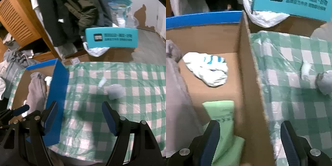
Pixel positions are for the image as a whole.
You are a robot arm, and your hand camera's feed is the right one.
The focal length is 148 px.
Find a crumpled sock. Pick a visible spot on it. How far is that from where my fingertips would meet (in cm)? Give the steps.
Where the fingertips would meet: at (249, 124), depth: about 13.1 cm
Crumpled sock: at (207, 67), depth: about 25.2 cm
Ahead = object depth - fingertip depth = 25.2 - 13.1 = 12.1 cm
Right of the fingertips: about -7.4 cm
Down from the fingertips: about -6.6 cm
Straight-line distance = sqrt(ahead^2 + right^2 + down^2) = sqrt(12.1^2 + (-7.4)^2 + (-6.6)^2) = 15.6 cm
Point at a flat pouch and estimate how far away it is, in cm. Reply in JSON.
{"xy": [223, 128], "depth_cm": 23.3}
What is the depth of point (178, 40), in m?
0.26
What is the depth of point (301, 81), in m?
0.31
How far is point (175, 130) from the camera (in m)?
0.20
